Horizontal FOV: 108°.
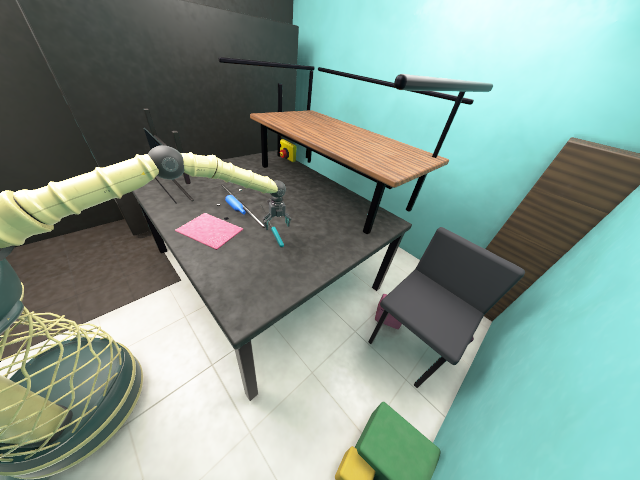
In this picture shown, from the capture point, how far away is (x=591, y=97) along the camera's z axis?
1.311m

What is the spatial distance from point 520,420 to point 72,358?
6.594ft

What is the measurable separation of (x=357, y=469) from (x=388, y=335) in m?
0.861

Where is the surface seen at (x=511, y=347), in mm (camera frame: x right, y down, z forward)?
(1019, 572, 1229)

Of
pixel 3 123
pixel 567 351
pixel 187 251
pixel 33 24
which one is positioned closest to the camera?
pixel 567 351

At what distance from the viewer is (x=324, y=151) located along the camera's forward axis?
55.55 inches

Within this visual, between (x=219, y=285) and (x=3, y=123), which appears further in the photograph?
(x=3, y=123)

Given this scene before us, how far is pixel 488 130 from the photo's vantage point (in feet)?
5.550

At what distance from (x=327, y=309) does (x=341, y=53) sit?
2.452 meters

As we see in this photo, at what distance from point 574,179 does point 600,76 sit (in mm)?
553

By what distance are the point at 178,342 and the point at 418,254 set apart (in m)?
2.291

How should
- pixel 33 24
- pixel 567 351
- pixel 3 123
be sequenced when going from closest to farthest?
pixel 567 351 < pixel 33 24 < pixel 3 123

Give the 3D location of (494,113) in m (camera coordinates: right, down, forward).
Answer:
(1.234, -0.895, 1.634)

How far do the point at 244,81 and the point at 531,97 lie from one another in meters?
2.237

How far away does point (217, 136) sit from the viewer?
7.365 feet

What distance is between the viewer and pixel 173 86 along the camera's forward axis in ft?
5.974

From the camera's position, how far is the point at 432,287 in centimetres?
152.5

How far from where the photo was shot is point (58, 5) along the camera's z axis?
1.295 meters

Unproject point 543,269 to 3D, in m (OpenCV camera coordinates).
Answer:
(1.548, 0.204, 1.600)

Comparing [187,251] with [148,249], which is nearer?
[187,251]

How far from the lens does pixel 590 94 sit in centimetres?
131.0

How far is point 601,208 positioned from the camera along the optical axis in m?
1.306
